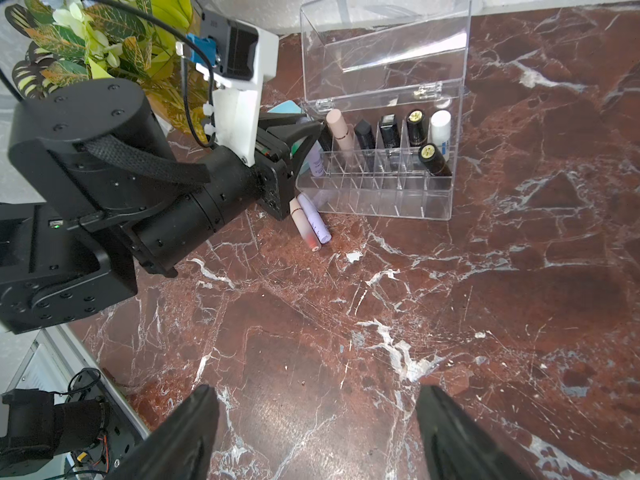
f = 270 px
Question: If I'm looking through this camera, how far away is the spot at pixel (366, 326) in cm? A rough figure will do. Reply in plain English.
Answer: 32 cm or so.

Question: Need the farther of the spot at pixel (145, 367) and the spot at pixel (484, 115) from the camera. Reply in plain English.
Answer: It would be the spot at pixel (145, 367).

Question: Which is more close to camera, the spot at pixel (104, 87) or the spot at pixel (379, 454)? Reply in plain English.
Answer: It looks like the spot at pixel (104, 87) is nearer.

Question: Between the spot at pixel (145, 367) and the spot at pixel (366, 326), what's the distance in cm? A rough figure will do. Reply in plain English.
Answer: Looks like 37 cm.

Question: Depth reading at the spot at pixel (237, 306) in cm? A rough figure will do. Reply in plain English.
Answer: Somewhere near 40 cm.

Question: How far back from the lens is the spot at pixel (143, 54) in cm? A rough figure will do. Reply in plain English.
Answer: It's about 36 cm away.

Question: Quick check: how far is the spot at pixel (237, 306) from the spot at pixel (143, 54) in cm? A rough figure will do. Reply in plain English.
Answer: About 35 cm, straight-line.

